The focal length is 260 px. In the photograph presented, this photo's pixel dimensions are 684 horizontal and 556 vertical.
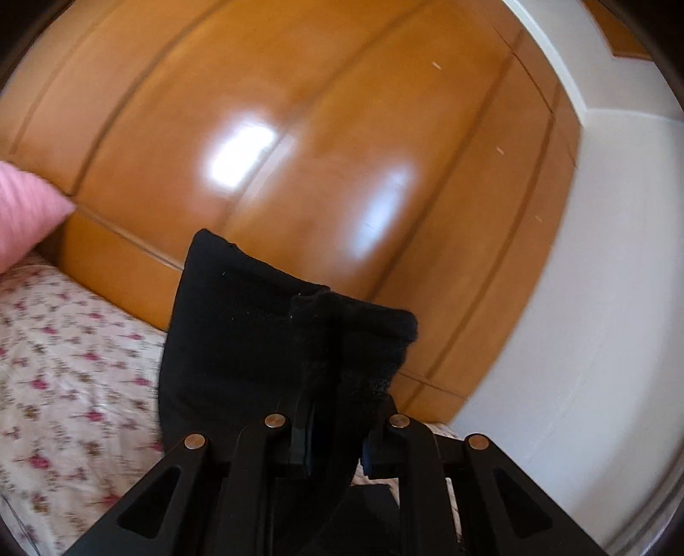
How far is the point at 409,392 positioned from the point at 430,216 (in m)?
0.594

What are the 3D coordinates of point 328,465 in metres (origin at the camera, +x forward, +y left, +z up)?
(0.082, 0.004, -0.064)

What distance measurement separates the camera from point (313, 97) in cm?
45.1

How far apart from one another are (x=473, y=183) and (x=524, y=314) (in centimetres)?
69.2

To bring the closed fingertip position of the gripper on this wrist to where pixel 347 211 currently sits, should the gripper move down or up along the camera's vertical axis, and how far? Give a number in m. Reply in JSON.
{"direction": "up", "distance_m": 0.222}

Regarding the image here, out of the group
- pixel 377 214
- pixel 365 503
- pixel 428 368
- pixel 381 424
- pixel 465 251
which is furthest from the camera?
pixel 428 368

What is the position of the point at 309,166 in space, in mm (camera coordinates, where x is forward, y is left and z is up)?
(508, 62, 273)

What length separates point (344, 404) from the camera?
8.2 centimetres

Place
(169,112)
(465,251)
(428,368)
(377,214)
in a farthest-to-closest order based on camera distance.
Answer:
(428,368), (465,251), (377,214), (169,112)

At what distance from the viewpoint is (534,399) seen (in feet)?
2.585

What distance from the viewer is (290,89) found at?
428 mm

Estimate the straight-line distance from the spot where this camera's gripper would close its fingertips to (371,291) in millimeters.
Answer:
540

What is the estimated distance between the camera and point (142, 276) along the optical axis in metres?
0.451

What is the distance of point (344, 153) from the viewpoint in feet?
1.710

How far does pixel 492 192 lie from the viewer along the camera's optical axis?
2.288 feet

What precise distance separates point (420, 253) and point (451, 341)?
1.196 feet

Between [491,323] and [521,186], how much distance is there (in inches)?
21.61

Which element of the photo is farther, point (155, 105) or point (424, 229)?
point (424, 229)

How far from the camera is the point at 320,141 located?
1.623ft

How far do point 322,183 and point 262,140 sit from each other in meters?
0.163

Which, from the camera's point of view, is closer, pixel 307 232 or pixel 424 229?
pixel 307 232

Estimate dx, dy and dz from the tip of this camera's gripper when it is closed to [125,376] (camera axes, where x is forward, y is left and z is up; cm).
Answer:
(16.5, 33.6, -9.5)

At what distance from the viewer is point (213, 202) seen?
1.535 ft

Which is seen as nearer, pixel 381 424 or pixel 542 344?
pixel 381 424

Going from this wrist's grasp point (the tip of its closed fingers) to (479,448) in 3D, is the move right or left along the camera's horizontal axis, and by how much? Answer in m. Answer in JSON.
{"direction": "right", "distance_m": 0.041}

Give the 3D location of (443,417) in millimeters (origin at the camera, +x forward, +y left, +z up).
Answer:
(1021, -478, -557)

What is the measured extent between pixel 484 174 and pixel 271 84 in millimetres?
654
